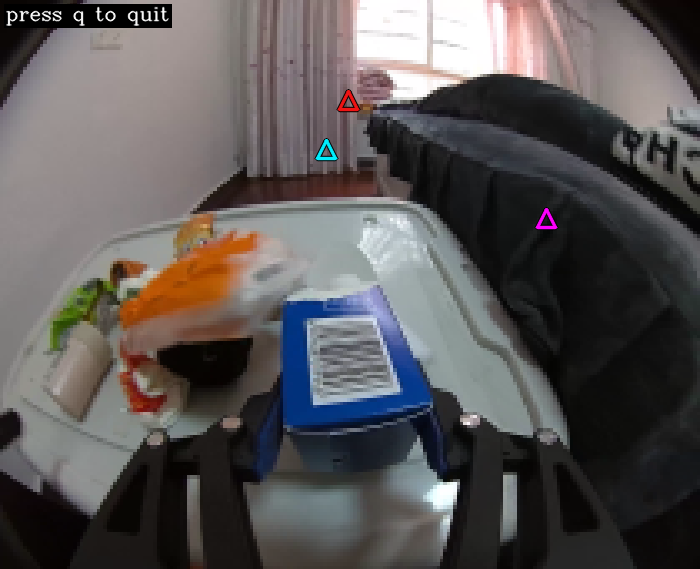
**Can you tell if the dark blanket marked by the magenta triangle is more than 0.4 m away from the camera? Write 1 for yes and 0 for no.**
0

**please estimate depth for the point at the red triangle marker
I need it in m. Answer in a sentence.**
The picture puts the point at the red triangle marker at a depth of 1.436 m.

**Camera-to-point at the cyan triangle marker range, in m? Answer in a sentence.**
The depth of the point at the cyan triangle marker is 1.654 m.

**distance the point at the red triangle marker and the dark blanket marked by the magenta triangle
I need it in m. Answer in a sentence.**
In the real scene, the point at the red triangle marker and the dark blanket marked by the magenta triangle are separated by 1.838 m, point to point.

